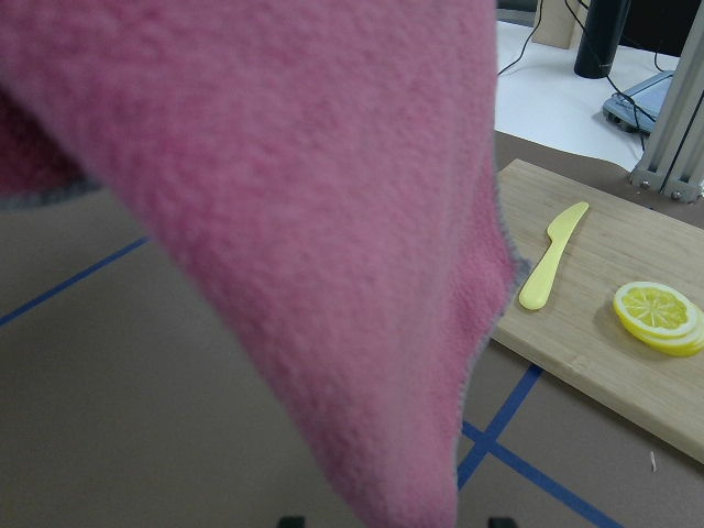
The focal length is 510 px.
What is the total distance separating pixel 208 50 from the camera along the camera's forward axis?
78 millimetres

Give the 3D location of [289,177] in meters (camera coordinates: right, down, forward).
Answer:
(-0.011, -0.014, 0.087)

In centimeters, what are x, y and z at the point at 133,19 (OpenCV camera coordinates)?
(-3.1, -3.5, 7.3)

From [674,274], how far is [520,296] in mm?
146

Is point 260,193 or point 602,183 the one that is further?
point 602,183

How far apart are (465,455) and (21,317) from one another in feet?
1.34

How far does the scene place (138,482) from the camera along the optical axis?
0.35 m

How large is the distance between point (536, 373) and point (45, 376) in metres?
0.40

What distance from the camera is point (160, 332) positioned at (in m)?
0.45

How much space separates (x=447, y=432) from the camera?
0.487ft

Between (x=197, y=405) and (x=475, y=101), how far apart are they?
0.34 metres

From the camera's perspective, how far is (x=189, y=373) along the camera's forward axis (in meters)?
0.41

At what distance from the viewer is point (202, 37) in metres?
0.08

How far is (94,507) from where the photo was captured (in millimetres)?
337

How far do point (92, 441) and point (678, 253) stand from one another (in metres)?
0.52

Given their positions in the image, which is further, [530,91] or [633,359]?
[530,91]

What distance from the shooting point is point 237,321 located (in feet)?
0.29

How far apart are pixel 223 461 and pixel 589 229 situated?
39.5 centimetres

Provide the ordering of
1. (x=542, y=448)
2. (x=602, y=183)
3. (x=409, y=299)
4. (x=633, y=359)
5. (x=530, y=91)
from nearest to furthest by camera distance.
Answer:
1. (x=409, y=299)
2. (x=542, y=448)
3. (x=633, y=359)
4. (x=602, y=183)
5. (x=530, y=91)

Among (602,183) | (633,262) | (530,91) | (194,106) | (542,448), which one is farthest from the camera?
(530,91)

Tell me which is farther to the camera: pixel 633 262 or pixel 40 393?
pixel 633 262

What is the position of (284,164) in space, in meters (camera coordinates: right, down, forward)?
(-0.012, -0.017, 0.086)

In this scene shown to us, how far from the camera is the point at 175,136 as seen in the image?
0.08 metres
